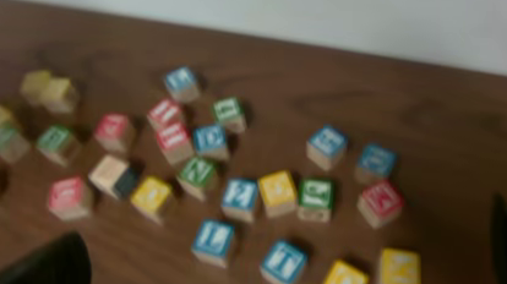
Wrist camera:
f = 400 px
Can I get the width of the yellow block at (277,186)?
around 3.1cm

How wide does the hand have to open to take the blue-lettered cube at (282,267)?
around 3.3cm

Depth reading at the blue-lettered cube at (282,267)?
around 34.6cm

